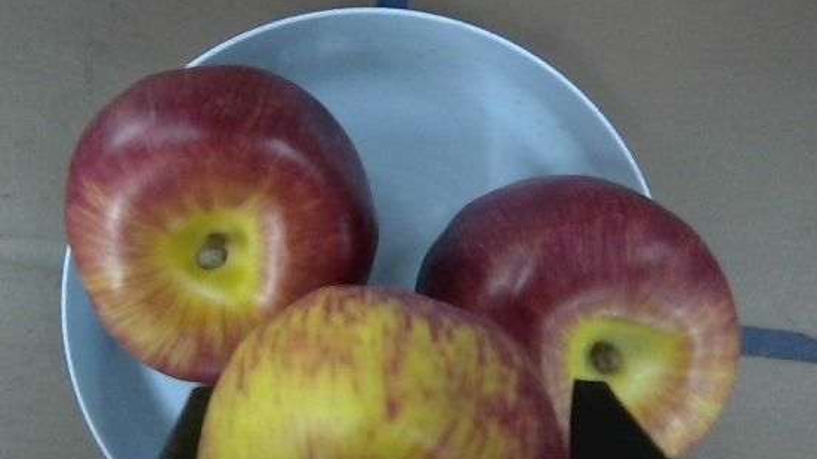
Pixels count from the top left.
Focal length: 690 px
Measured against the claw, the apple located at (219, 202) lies left.
